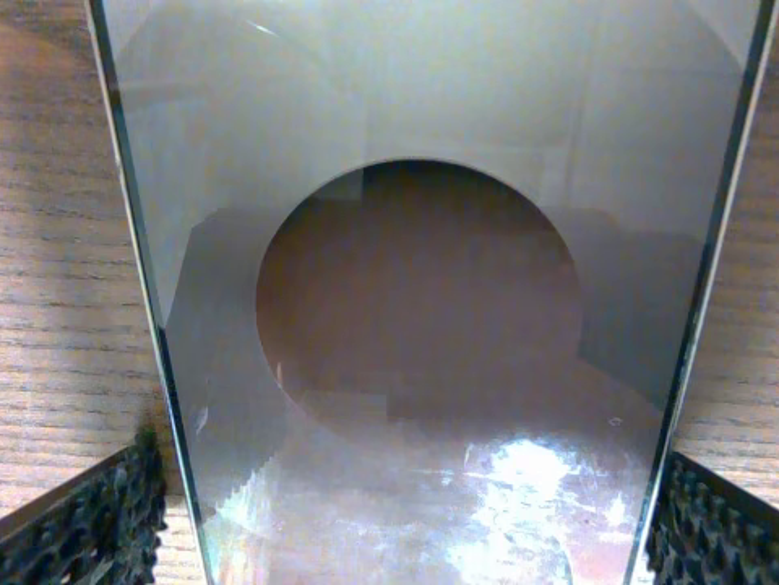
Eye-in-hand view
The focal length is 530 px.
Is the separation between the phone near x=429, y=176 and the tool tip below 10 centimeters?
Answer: Yes
